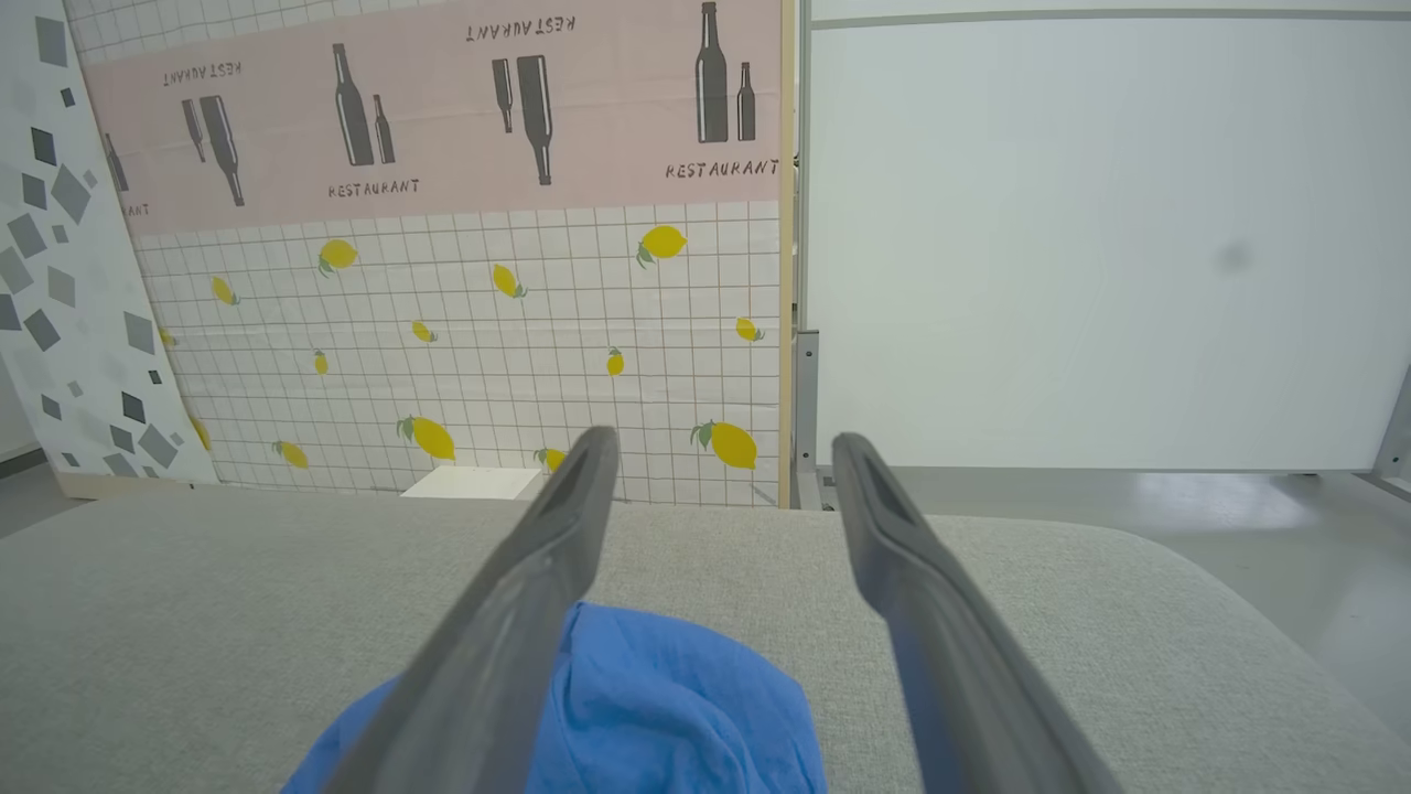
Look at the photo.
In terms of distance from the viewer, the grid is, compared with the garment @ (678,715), farther.
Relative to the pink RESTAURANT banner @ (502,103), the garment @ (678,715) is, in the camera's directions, 30.8 centimeters to the right, 57.5 centimeters down and 65.2 centimeters back.
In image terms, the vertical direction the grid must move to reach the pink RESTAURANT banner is up.
